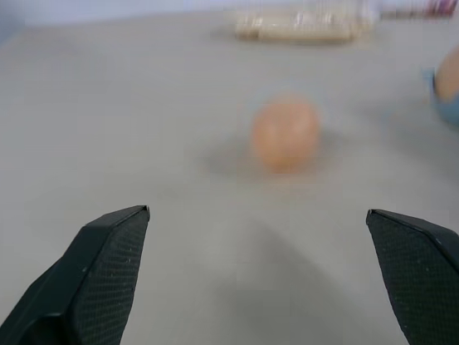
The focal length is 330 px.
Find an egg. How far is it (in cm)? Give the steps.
Position in the image: (285, 134)
Endpoints: (251, 133), (319, 133)
Size in pixels = 319 − 251 = 68 px
Real size ≈ 3.9 cm
Distance = focal length × real size ÷ size in pixels = 330 × 3.9 ÷ 68 = 18.9 cm
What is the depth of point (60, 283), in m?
0.060
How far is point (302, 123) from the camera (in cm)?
18.4
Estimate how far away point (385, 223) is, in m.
0.092
